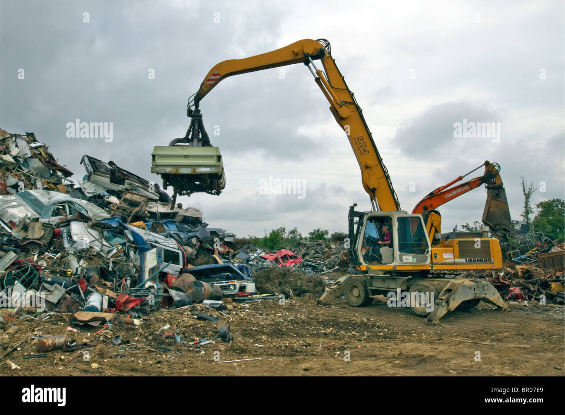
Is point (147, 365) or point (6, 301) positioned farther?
point (6, 301)

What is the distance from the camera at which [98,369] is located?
4941 millimetres

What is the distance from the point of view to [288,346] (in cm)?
617

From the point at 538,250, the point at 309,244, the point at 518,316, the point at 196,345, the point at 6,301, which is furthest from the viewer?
the point at 309,244

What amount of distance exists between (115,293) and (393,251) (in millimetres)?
5879

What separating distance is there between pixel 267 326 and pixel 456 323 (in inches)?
152

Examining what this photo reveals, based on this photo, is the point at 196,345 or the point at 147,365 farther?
the point at 196,345

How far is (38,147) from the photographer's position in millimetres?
16297

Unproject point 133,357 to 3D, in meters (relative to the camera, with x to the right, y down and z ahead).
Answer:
(-2.00, 2.02, 5.38)

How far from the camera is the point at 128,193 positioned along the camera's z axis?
1477cm

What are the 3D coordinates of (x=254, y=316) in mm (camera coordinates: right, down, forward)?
(-584, 2303, 8492)

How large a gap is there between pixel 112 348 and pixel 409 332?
5010 millimetres

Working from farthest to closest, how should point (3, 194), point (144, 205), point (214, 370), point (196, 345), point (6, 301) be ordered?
1. point (144, 205)
2. point (3, 194)
3. point (6, 301)
4. point (196, 345)
5. point (214, 370)

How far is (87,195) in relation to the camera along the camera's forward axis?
14.6 meters

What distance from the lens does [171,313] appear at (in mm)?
7867

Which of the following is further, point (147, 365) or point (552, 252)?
point (552, 252)

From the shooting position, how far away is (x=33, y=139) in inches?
658

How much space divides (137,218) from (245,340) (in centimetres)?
908

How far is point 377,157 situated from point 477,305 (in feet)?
15.1

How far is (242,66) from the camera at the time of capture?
9617 millimetres

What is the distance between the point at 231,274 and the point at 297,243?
11003mm

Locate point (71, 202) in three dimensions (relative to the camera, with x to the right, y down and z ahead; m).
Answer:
(-6.09, -0.13, 11.56)

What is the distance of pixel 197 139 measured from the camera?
9352 millimetres
